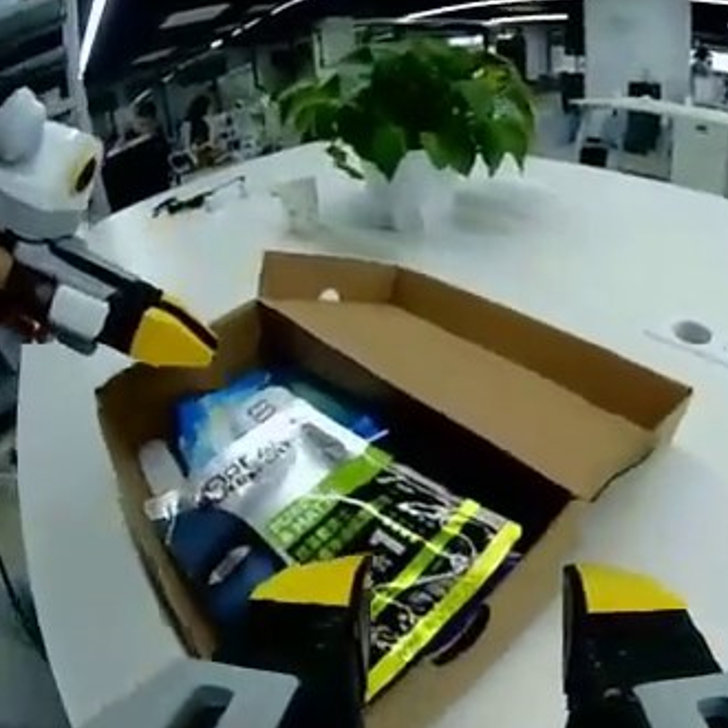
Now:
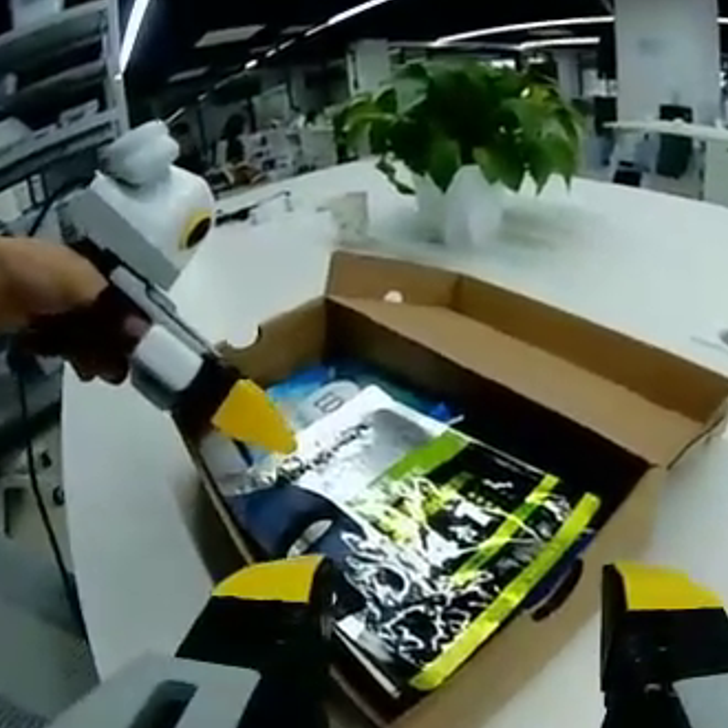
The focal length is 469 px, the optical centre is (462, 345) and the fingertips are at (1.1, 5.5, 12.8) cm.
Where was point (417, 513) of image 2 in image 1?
[333, 540]
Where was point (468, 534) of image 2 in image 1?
[383, 564]
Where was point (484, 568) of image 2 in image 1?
[397, 600]
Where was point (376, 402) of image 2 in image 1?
[302, 415]
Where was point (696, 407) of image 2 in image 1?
[641, 413]
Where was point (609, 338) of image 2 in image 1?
[555, 338]
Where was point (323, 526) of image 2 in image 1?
[242, 552]
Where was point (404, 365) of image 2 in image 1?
[334, 372]
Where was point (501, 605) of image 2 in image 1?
[413, 640]
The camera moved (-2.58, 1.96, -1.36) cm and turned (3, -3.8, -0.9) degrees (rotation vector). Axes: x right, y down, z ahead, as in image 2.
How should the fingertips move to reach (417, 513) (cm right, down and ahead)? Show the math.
In image 1: (333, 540)
Lens distortion: too large to triangulate
Estimated depth ≈ 20.0 cm
Right of the camera ≈ -2.0 cm
Down from the camera ≈ 7.5 cm
From the fingertips = (right, down, depth) − fingertips = (-2.0, 7.5, 20.0) − (1.1, 5.5, 12.8) = (-3.1, 2.0, 7.2) cm
Between the fingers? no
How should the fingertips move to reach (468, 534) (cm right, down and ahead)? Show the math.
In image 1: (383, 564)
Lens distortion: too large to triangulate
Estimated depth ≈ 19.0 cm
Right of the camera ≈ 0.3 cm
Down from the camera ≈ 8.2 cm
From the fingertips = (right, down, depth) − fingertips = (0.3, 8.2, 19.0) − (1.1, 5.5, 12.8) = (-0.8, 2.7, 6.2) cm
Between the fingers? no
